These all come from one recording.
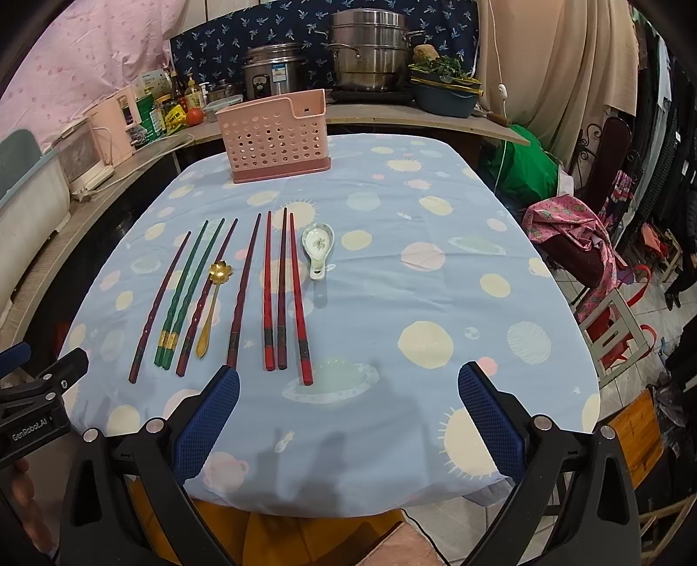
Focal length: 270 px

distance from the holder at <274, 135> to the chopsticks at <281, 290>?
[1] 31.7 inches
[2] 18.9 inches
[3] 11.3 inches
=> [3]
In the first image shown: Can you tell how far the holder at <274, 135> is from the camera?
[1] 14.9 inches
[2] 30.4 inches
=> [1]
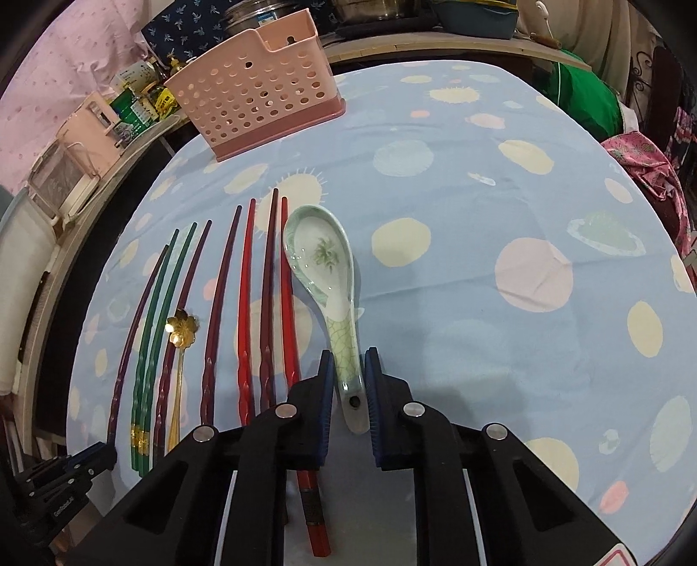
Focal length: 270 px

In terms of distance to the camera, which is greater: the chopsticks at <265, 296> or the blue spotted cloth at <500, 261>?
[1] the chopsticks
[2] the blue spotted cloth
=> [1]
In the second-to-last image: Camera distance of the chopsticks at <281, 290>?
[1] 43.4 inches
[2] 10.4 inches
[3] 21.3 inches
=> [2]
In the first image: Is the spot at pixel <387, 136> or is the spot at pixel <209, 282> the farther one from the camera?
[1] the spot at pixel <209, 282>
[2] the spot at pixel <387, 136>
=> [2]
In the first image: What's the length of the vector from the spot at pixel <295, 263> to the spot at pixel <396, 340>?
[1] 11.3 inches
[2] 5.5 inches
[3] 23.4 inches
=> [2]
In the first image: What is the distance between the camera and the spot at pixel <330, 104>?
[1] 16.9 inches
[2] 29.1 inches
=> [2]
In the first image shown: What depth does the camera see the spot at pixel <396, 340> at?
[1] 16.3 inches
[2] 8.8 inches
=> [2]
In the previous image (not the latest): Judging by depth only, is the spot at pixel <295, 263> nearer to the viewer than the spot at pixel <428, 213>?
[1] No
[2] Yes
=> [2]
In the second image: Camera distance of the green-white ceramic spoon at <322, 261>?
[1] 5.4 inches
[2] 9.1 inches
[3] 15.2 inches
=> [1]
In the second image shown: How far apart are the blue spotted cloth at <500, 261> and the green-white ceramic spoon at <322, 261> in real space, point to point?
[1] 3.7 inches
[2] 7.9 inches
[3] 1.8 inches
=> [1]
